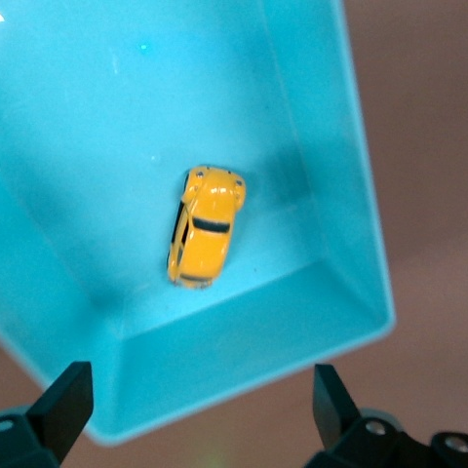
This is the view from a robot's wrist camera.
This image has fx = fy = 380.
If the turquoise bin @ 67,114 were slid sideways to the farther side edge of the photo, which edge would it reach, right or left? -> Right
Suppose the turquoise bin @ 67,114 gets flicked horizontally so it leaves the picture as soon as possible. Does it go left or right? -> Left
